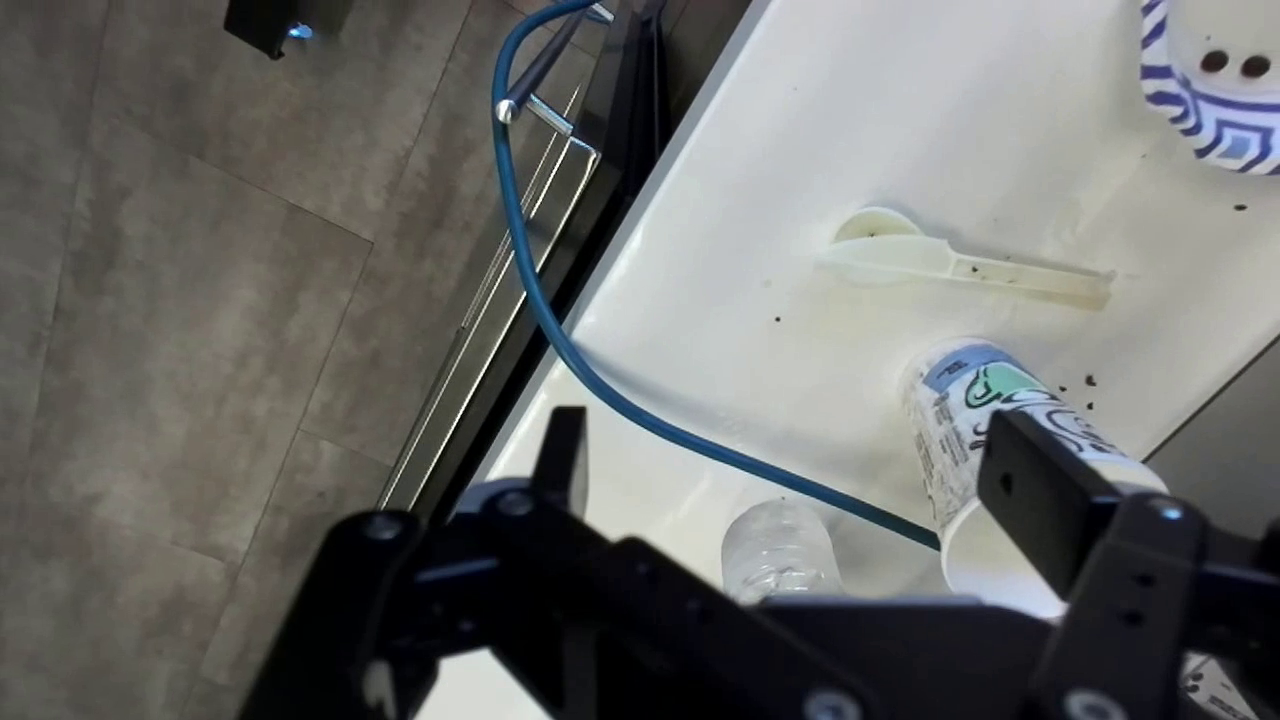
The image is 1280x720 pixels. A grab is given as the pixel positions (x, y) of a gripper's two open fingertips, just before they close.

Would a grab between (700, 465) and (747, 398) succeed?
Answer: Yes

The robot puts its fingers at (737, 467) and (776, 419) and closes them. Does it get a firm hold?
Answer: Yes

